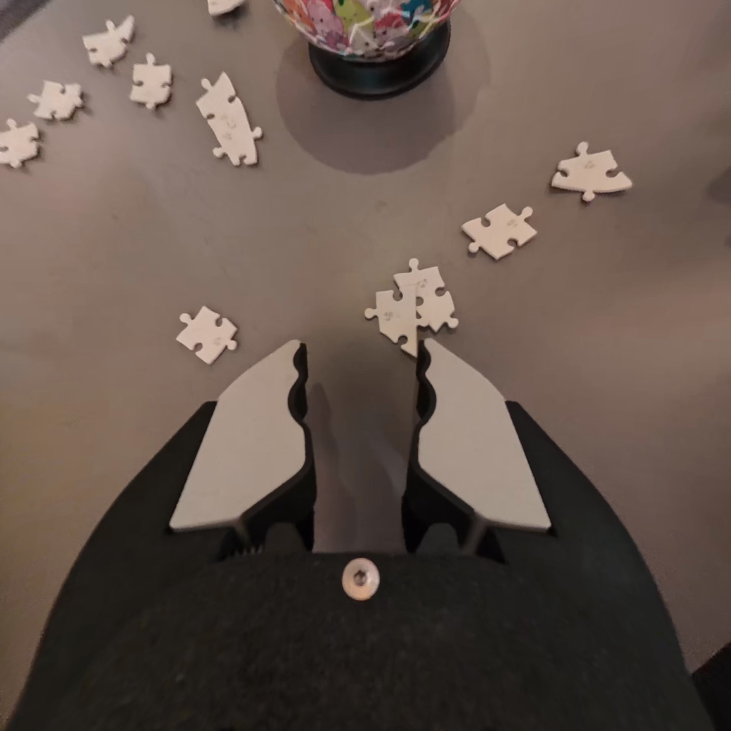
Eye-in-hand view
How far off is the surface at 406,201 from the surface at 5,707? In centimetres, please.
I get 36.2 cm.
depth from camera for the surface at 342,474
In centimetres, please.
Roughly 16.7 cm from the viewpoint.
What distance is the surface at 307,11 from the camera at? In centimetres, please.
Estimated at 14.3 cm.
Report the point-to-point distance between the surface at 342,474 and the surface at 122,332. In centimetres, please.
Approximately 16.3 cm.
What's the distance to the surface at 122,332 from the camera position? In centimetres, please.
That's 19.2 cm.
